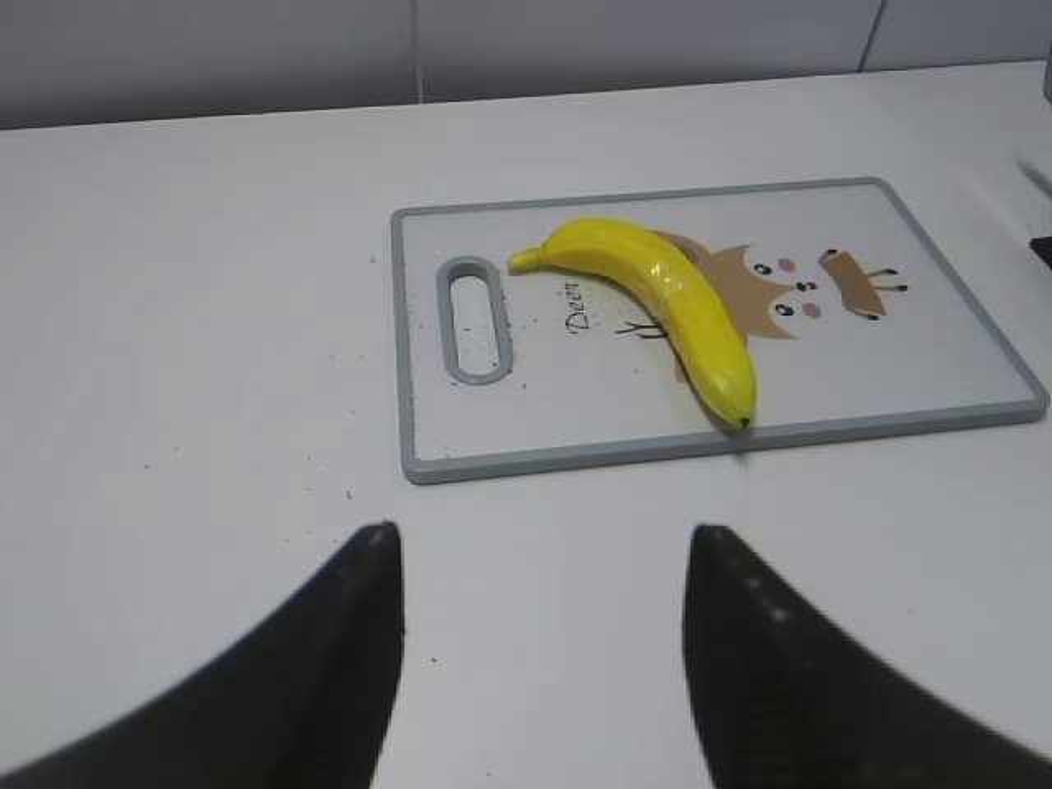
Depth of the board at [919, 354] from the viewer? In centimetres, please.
48.4
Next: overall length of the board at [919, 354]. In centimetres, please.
36.4
